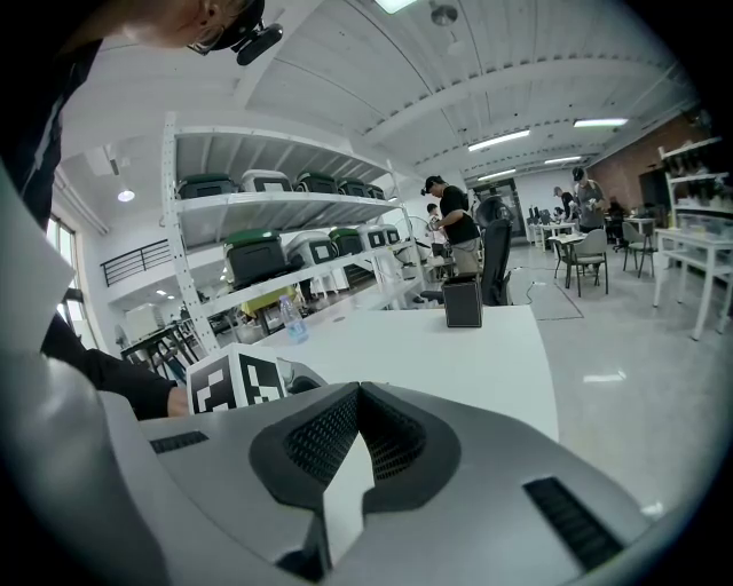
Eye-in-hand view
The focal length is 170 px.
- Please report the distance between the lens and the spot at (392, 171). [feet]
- About 5.1 feet.
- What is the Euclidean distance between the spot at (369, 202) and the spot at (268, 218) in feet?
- About 2.4 feet.
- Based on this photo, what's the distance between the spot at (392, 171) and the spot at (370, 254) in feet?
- About 3.6 feet.
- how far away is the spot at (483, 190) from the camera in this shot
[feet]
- About 13.9 feet.
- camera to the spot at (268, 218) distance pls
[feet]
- About 3.1 feet.
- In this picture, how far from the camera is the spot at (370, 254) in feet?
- About 4.0 feet.
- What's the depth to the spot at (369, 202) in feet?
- About 4.1 feet.
